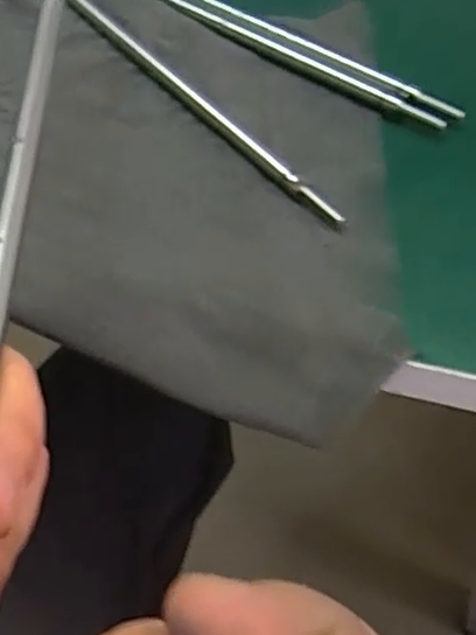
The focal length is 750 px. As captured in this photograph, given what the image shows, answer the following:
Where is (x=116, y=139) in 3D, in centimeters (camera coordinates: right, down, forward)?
(-4.7, -6.8, 28.8)

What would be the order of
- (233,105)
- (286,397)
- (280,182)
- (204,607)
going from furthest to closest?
(233,105)
(280,182)
(286,397)
(204,607)

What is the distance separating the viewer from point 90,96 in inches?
12.00

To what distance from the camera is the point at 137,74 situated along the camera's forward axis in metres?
0.313

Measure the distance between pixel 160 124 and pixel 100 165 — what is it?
1.24 inches

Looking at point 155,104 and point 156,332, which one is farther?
point 155,104

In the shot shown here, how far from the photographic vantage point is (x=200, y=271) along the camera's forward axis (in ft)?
0.822

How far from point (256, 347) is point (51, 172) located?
0.349 feet

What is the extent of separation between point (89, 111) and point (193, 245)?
0.084 meters

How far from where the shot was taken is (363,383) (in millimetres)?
233

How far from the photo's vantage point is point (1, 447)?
163 mm

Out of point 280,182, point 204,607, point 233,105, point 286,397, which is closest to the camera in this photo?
point 204,607

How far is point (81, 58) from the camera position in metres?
0.318

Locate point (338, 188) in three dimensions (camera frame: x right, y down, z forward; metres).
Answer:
(0.037, -0.048, 0.275)

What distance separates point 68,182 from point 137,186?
1.02 inches

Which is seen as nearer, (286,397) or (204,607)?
(204,607)

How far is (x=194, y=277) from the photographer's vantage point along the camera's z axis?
0.818 ft

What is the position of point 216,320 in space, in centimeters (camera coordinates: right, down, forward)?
(-0.7, 0.1, 24.4)

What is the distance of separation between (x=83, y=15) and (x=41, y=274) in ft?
0.463

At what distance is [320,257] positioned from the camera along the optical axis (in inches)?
10.12

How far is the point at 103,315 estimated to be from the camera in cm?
24.6

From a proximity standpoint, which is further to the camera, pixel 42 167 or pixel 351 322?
pixel 42 167

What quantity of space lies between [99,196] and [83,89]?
0.063 metres
